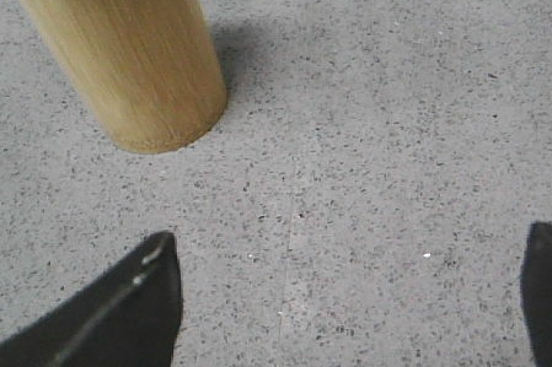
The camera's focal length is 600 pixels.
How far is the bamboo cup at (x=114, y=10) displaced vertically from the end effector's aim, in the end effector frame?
up by 0.6 inches
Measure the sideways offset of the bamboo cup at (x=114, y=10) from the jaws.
left by 4.4 inches
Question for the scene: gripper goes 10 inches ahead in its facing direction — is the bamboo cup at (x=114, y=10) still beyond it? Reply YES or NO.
NO
